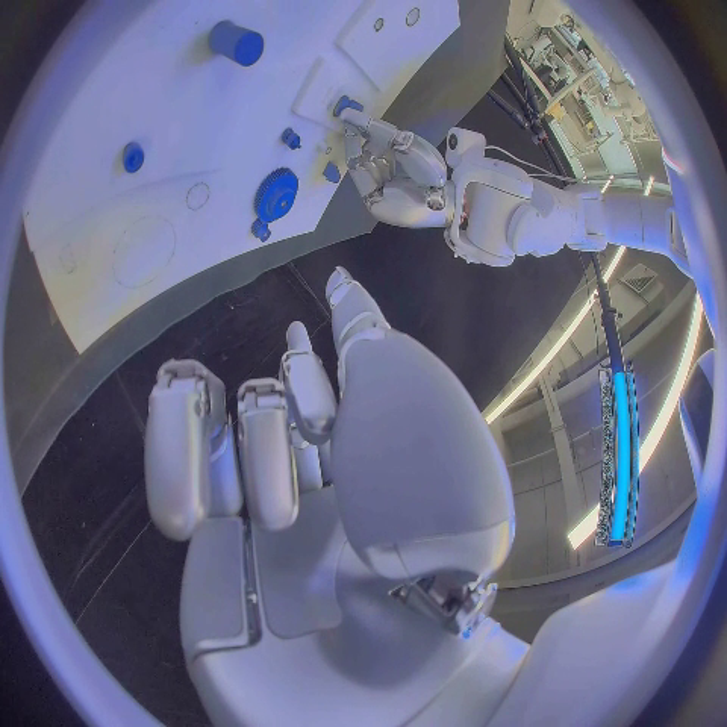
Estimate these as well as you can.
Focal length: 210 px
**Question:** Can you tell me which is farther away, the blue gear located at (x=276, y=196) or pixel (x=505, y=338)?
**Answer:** Pixel (x=505, y=338).

